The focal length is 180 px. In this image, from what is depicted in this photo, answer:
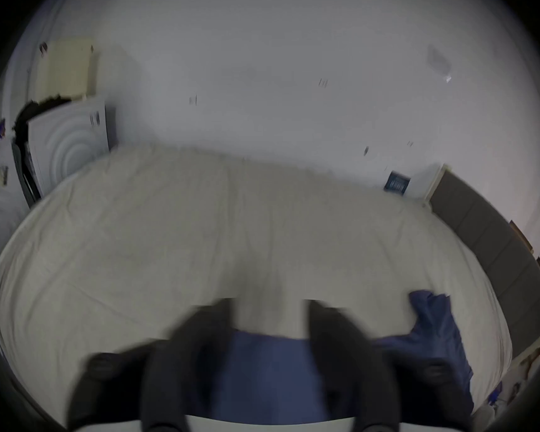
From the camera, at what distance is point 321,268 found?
35.6 centimetres

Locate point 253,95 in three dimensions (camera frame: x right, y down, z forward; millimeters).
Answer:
(-83, -604, 760)

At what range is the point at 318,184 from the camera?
2.394ft

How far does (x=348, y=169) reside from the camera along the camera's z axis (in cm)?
94.9

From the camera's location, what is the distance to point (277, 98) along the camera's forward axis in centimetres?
76.4

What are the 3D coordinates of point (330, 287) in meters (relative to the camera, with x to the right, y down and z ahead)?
(0.119, 0.140, 0.321)

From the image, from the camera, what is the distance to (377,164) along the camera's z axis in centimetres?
90.9

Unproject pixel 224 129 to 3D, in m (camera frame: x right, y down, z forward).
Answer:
(-0.243, -0.467, 0.870)

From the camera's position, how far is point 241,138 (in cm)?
89.7

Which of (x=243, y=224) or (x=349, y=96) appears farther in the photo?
(x=349, y=96)

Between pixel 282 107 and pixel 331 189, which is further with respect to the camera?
pixel 282 107

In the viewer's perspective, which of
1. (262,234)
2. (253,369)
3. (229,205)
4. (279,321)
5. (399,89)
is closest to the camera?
(253,369)

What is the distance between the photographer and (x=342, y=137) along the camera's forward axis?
847mm

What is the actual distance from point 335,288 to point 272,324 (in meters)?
0.150

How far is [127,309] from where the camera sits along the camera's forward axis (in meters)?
0.199

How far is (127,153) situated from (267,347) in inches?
37.97

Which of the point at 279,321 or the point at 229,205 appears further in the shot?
the point at 229,205

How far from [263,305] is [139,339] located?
209 mm

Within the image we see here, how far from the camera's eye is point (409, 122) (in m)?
0.727

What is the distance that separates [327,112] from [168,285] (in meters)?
0.952

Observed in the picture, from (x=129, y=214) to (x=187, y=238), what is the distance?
189mm

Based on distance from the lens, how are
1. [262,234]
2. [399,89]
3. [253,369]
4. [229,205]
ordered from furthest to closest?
[399,89] > [229,205] > [262,234] > [253,369]

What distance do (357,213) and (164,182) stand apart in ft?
2.181
